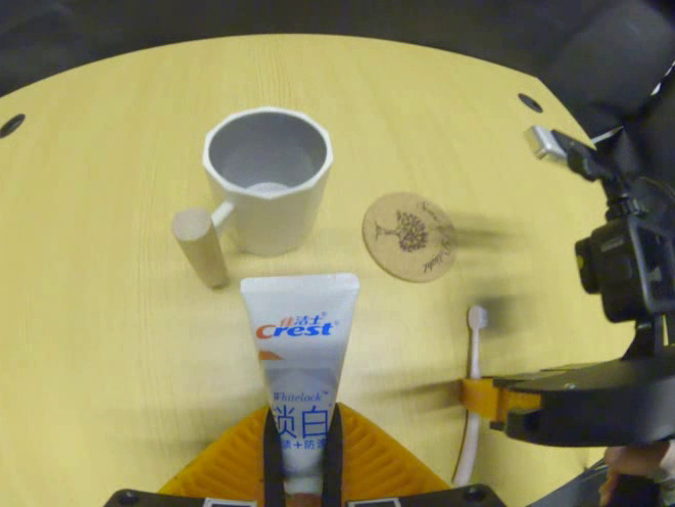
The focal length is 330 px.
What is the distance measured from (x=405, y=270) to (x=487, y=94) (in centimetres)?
44.0

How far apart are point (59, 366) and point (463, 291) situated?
39.9 centimetres

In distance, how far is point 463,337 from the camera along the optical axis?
0.937ft

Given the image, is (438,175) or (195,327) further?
(438,175)

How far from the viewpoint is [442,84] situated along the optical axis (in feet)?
1.51

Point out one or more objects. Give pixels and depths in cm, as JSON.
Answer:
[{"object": "light wooden desktop", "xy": [80, 341], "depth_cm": 21.1}, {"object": "white faceted cup", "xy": [268, 178], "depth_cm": 30.1}, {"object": "toothbrush", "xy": [473, 371], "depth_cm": 26.5}, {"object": "wooden handle", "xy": [202, 246], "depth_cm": 17.8}, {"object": "round cork coaster", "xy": [407, 237], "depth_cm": 31.5}, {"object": "white toothpaste tube", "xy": [301, 352], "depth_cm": 11.5}]

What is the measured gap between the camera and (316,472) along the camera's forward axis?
9.9 centimetres

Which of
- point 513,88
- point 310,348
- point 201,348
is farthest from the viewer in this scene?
point 513,88

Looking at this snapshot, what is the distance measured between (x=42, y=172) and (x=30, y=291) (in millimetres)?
194

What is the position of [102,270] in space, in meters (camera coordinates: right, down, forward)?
(-0.217, 0.015, 0.243)

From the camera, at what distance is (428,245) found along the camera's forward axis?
315 millimetres

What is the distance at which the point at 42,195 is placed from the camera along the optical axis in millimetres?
264

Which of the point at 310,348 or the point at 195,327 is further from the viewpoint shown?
the point at 195,327

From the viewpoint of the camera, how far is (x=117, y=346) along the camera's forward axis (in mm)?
219

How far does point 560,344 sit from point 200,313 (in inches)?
15.27

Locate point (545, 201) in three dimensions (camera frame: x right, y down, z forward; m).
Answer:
(0.296, -0.086, 0.384)

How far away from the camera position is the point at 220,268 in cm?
21.9

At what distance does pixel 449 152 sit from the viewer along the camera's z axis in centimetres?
38.6
